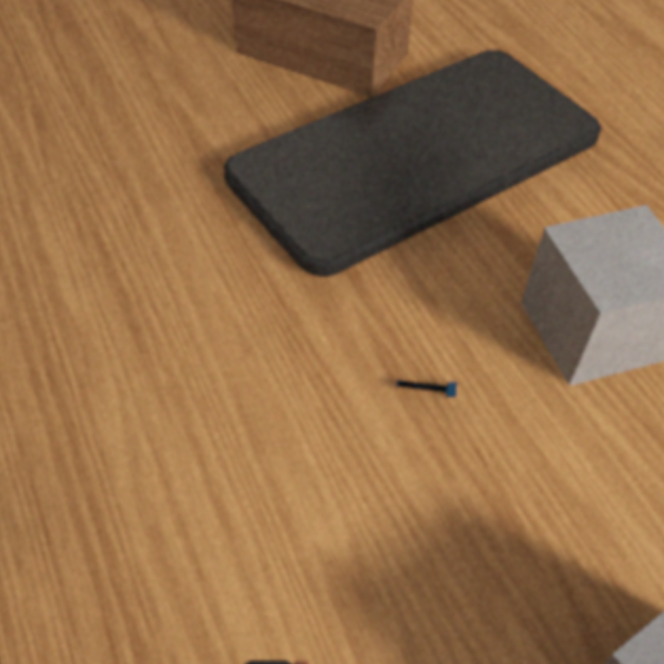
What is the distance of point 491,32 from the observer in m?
0.39

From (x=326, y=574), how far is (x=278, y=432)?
0.153 feet

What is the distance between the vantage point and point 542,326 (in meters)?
0.28

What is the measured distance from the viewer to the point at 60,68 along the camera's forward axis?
1.193 ft

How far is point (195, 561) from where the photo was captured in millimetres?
226

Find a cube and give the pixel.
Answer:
(612,292)

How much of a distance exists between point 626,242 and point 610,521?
8.4cm

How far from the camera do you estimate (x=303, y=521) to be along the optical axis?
9.23 inches

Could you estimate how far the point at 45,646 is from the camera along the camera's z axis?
0.694 ft

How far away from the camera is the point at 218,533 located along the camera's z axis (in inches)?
9.12

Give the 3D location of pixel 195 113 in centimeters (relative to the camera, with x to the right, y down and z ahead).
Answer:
(-5.6, -8.9, 34.7)

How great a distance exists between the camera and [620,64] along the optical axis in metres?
0.38

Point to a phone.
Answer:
(407, 159)

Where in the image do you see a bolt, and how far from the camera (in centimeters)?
(430,388), 26.0 centimeters

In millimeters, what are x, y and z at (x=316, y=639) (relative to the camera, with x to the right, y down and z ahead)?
(-4, 79, 214)
